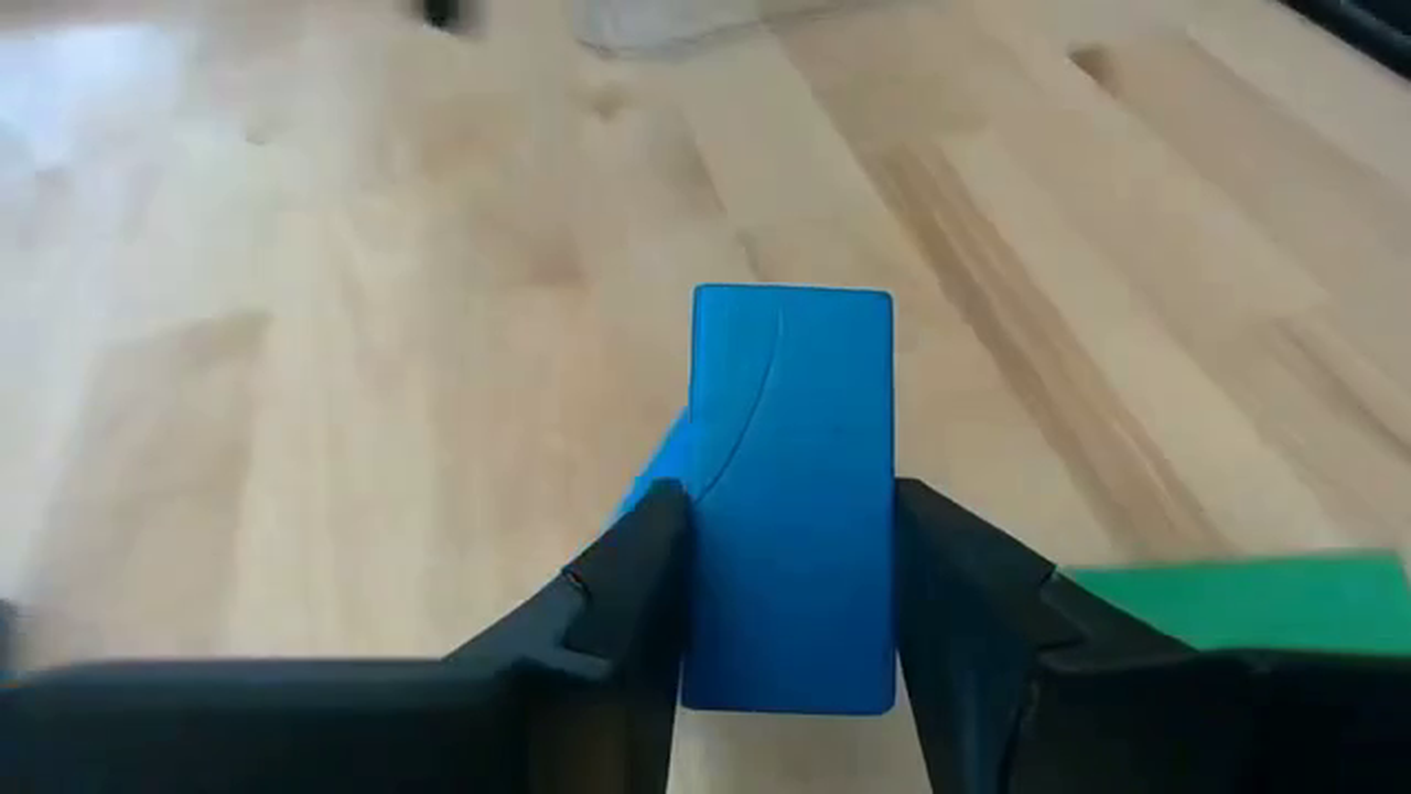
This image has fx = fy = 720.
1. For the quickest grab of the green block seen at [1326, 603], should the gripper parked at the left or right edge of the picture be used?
Right.
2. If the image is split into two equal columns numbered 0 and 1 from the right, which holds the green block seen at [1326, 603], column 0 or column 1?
Column 0.
